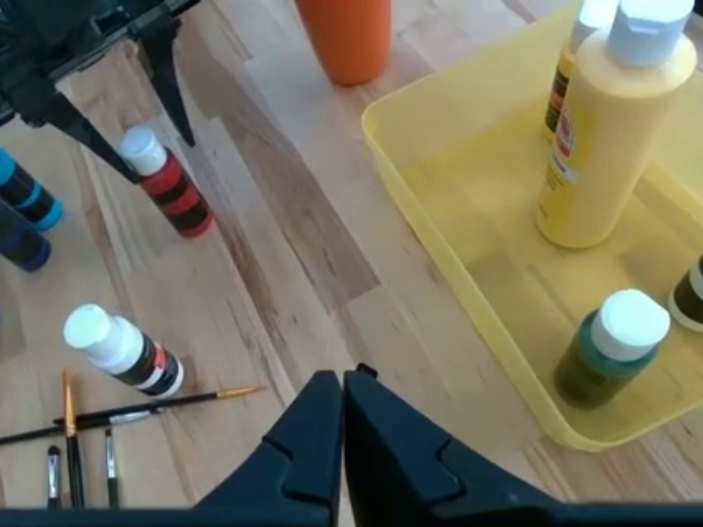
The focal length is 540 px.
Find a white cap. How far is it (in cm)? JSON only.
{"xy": [632, 321], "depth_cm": 22.8}
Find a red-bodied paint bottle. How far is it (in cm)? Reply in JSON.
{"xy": [165, 182], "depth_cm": 37.7}
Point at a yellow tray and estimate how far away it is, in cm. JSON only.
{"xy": [459, 147], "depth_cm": 41.1}
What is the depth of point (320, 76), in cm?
48.0
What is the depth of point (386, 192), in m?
0.410
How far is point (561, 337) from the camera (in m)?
0.332
